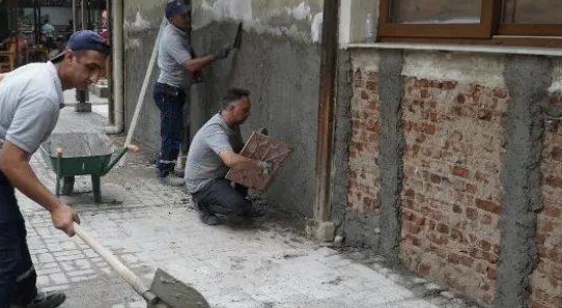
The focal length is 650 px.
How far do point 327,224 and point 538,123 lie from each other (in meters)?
2.04

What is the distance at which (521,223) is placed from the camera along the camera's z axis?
3726mm

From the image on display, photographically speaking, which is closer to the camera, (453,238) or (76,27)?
(453,238)

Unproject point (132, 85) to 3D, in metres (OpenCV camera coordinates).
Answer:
(-2.25, -1.03, 9.80)

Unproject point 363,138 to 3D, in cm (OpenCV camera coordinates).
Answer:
(61, -12, 491)

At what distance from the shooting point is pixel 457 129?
4096 millimetres

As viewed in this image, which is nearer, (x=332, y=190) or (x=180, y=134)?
(x=332, y=190)

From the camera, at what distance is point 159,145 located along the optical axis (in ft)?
29.3

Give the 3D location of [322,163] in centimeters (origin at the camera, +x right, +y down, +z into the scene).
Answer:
(33, 7, 515)

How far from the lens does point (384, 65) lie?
464cm

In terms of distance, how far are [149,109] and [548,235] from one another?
21.6 ft

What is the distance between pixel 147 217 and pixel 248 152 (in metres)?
1.11

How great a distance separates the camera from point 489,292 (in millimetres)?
3971

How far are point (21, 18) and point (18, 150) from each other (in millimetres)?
20955

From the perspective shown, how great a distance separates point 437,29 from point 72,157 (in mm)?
3425

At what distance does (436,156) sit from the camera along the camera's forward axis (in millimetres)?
4286

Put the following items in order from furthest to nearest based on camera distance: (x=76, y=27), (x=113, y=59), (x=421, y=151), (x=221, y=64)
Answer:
(x=76, y=27)
(x=113, y=59)
(x=221, y=64)
(x=421, y=151)

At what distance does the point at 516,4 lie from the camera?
12.9ft

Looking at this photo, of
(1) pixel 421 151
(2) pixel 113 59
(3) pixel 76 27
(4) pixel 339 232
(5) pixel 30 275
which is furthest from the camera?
(3) pixel 76 27

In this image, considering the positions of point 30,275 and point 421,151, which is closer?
point 30,275

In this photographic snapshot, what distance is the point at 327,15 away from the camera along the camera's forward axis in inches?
194

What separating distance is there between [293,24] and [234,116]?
0.93 meters

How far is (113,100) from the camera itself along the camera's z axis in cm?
1063
